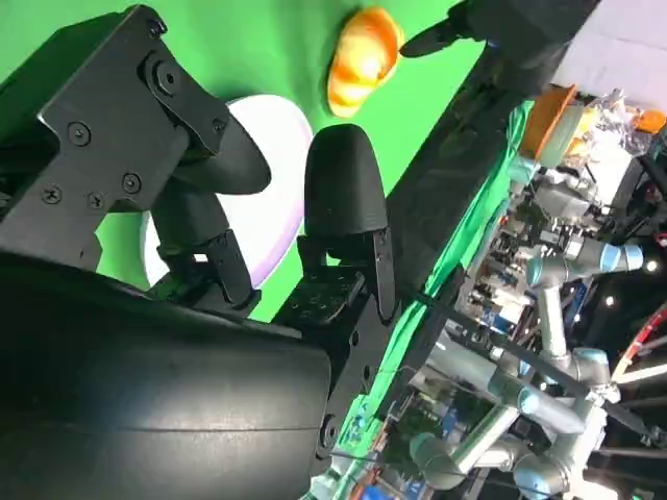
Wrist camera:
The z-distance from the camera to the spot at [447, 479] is 109.2 cm.
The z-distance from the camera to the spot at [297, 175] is 40.8 cm.
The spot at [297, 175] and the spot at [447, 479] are 103.9 cm apart.
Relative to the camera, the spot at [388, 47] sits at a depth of 37.2 cm.
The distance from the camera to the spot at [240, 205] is 37.0 cm.
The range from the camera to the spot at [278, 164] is 37.9 cm.
